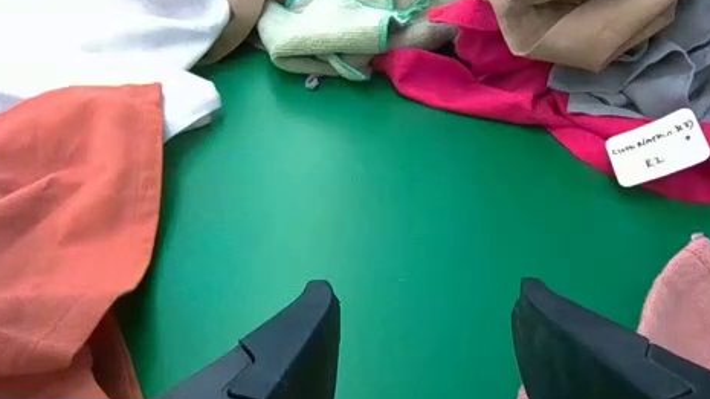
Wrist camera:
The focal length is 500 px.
<question>How far does the red towel at <487, 86> sit from the gripper fingertips? (Unit: millimeters) A rough figure will do. Return JSON.</question>
<answer>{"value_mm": 312}</answer>
<question>If the end effector travels 80mm straight along where it's pointed, does it stop short of the orange cloth at <23, 199>? Return JSON.</question>
<answer>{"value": true}</answer>
<question>How far left/right must the TCP travel to sit in line with the orange cloth at <23, 199>? (Unit: millimeters) A rough figure will do. Return JSON. Positive means right.</question>
<answer>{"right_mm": -198}</answer>
